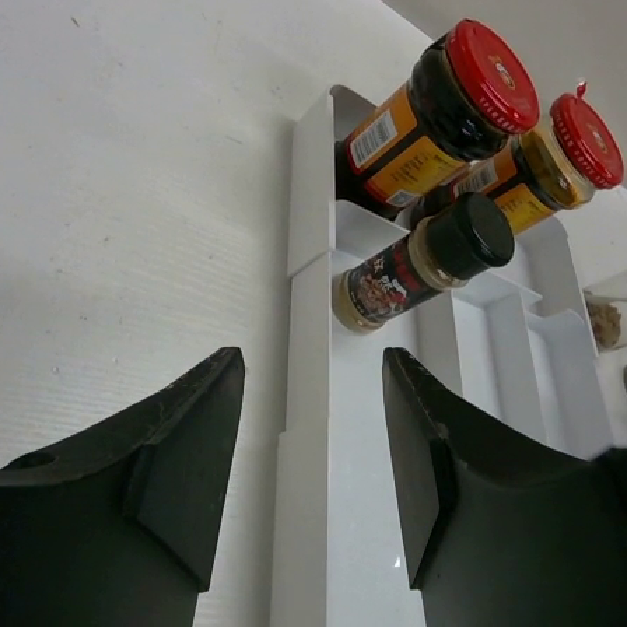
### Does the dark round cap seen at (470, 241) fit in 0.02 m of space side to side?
No

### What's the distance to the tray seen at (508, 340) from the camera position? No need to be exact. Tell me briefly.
About 0.40 m.

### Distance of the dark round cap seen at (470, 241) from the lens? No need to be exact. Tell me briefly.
0.25 m, roughly.

